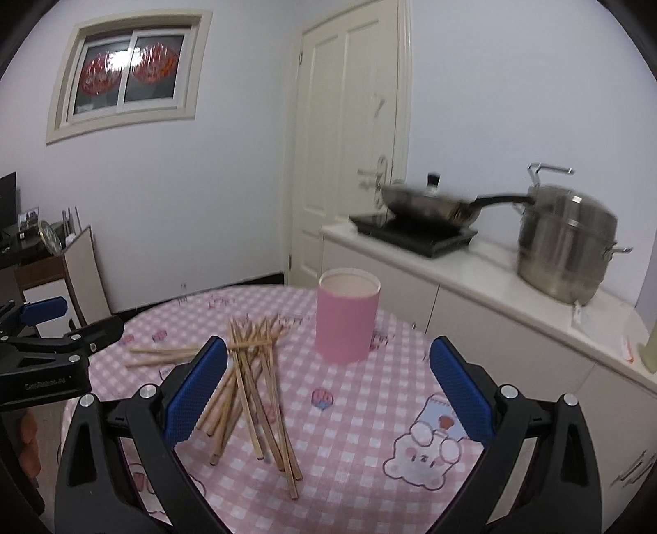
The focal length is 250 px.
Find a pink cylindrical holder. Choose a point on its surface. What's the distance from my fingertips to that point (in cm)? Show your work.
Where the fingertips would meet: pixel (329, 338), depth ≈ 12.9 cm
Pink cylindrical holder: pixel (347, 314), depth ≈ 30.2 cm
Forward = object depth - fingertip depth = 30.2 - 12.9 = 17.3 cm
Right of the fingertips ≈ 2.3 cm
Down from the fingertips ≈ 1.9 cm
Straight-line distance = √(forward² + right² + down²) = √(17.3² + 2.3² + 1.9²) = 17.6 cm
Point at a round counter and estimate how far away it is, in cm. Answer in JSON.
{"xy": [361, 415], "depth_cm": 25.3}
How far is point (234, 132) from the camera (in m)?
1.41
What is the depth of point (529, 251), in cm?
45.3
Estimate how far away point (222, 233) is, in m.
1.61
